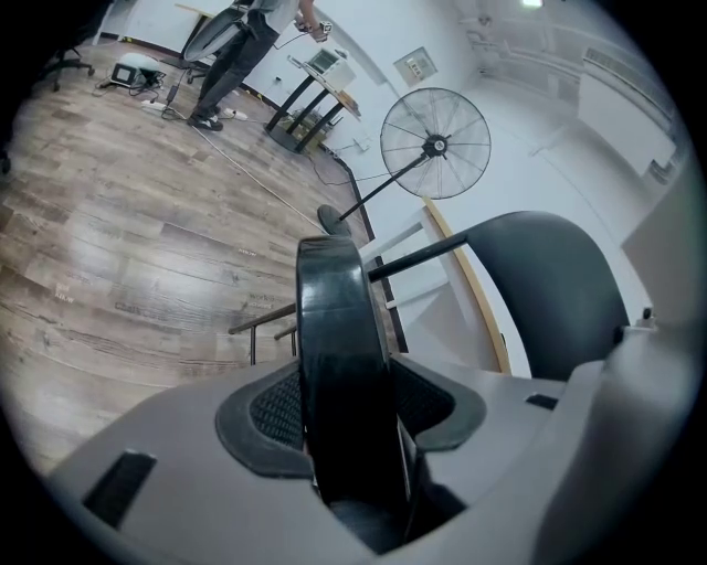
Estimate the distance from the camera to the point at (494, 330). about 32.9 cm
I need the actual distance from the point at (310, 333) to the point at (361, 177), not the on-screen one. about 291.2 cm
i need the depth for the point at (481, 296) about 37.1 cm
